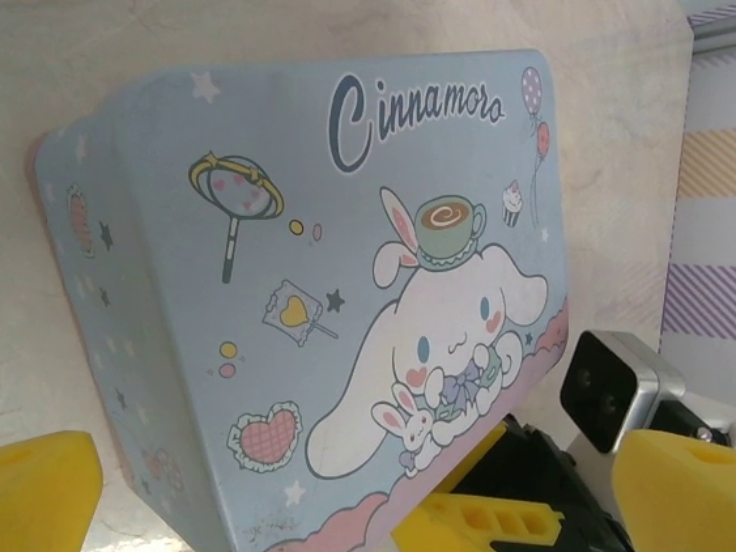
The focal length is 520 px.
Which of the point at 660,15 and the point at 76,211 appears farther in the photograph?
the point at 660,15

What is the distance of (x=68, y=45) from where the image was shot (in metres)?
0.144

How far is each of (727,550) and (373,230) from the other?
0.092 meters

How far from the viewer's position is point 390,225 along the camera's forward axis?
0.137 meters

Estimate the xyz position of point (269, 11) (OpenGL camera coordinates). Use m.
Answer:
(-0.038, 0.102, -0.193)

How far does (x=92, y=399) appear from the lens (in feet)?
0.516

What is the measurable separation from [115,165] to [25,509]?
5.8cm

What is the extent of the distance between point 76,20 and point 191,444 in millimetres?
127

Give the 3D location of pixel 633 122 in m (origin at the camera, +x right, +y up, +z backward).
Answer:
(0.255, 0.148, -0.495)

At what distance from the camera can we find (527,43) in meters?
0.338

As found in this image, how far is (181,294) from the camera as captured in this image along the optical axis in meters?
0.097

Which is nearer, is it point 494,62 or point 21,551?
point 21,551

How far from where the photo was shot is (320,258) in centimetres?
12.1

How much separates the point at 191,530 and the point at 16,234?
0.306 ft

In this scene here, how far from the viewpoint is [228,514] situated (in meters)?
0.109

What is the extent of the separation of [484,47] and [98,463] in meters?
0.293

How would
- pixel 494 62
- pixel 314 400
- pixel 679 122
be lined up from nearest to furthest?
pixel 314 400, pixel 494 62, pixel 679 122

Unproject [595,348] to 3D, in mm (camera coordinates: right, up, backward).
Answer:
(99, -31, -226)

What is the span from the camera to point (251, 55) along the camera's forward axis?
188 mm

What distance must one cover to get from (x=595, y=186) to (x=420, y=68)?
346 mm

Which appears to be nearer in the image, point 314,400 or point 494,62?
point 314,400

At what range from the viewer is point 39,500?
76 millimetres

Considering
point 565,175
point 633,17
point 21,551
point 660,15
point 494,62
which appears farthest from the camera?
point 660,15
